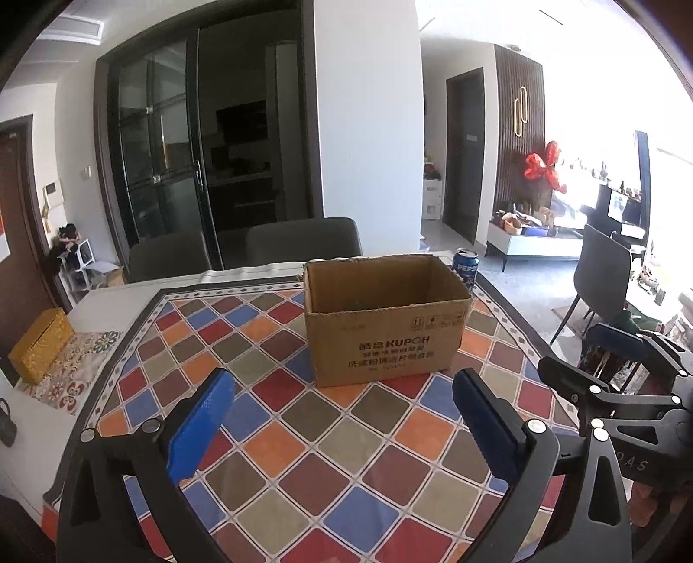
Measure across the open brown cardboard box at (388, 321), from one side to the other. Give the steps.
Physical size ≈ 20.4 cm
Edges: (383, 256), (394, 378)
Size in the image = sqrt((394 - 383)^2 + (378 - 256)^2) = 122 px
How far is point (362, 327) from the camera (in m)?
0.337
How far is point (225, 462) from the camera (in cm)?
28.3
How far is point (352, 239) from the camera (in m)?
0.831
